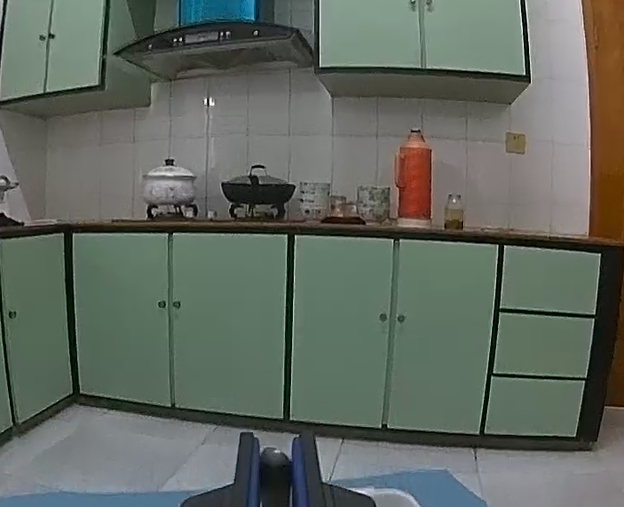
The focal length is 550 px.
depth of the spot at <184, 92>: 249 cm
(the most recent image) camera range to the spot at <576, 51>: 215 cm
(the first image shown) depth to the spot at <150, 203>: 220 cm
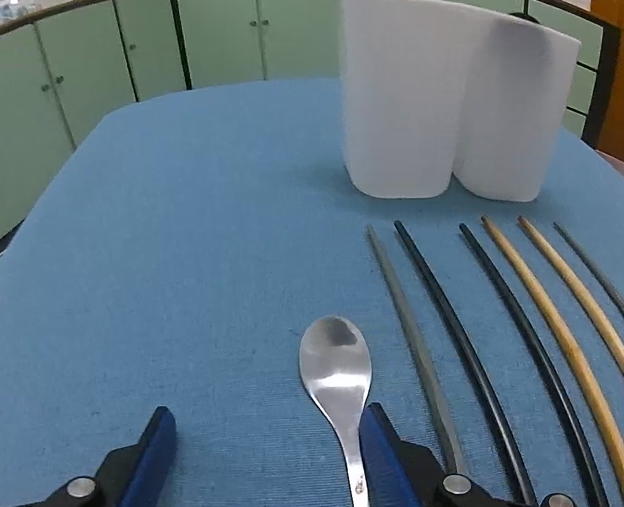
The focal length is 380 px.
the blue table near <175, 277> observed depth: 17 cm
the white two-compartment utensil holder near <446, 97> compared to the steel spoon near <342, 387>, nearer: The steel spoon
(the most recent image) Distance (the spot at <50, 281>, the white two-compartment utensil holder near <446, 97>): 24 cm
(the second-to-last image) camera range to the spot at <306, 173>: 241 cm
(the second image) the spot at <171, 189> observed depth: 24 cm
